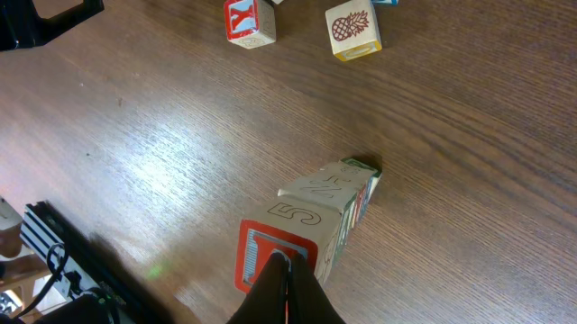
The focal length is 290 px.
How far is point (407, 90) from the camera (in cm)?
21.4
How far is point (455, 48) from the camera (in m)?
0.199
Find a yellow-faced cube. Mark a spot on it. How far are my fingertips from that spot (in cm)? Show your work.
Where the fingertips would meet: pixel (285, 268), depth ≈ 9.5 cm
Yellow-faced cube: pixel (352, 18), depth ≈ 19.6 cm
Ahead = object depth - fingertip depth = 19.6 - 9.5 = 10.1 cm
Right of the fingertips ≈ 4.5 cm
Down from the fingertips ≈ -13.1 cm
Total distance = sqrt(ahead^2 + right^2 + down^2) = sqrt(10.1^2 + 4.5^2 + (-13.1)^2) = 17.1 cm
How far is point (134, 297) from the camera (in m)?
0.367
